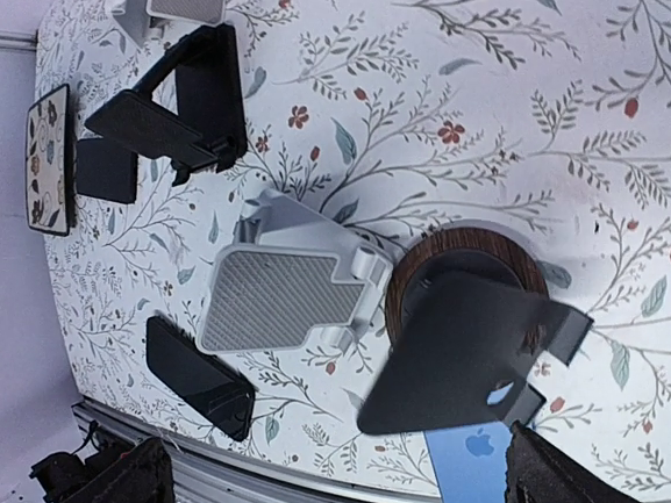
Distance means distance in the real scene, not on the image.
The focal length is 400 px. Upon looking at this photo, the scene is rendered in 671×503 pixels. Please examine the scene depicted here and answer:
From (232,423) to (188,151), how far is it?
0.238m

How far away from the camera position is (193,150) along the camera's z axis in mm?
268

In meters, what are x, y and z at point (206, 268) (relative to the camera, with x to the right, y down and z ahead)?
(-0.110, 0.015, 0.325)

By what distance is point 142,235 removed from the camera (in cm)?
37.3

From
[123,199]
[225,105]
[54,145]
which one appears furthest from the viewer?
[54,145]

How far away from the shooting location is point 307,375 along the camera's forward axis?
284 mm

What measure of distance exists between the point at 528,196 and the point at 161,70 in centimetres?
25.3

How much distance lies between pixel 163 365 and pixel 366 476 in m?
0.231

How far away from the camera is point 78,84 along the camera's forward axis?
430 mm

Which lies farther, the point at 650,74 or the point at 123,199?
the point at 123,199

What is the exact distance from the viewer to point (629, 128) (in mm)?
156

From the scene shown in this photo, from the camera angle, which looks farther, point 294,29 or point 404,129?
point 294,29

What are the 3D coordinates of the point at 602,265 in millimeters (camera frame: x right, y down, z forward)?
(139, 7, 174)

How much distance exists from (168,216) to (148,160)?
0.064 metres

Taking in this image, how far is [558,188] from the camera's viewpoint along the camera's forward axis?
0.595 feet

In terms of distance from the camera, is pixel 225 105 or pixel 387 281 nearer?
pixel 387 281

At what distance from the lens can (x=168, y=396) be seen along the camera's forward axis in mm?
394

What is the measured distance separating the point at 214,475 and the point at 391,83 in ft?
1.366

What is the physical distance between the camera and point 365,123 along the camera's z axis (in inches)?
9.17

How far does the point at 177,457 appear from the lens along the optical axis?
41.2 centimetres

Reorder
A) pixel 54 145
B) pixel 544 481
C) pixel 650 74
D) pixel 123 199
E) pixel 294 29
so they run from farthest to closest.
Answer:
1. pixel 54 145
2. pixel 123 199
3. pixel 294 29
4. pixel 650 74
5. pixel 544 481

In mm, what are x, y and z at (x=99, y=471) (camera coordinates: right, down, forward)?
(-334, 309, 431)

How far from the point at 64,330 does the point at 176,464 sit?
0.321 metres
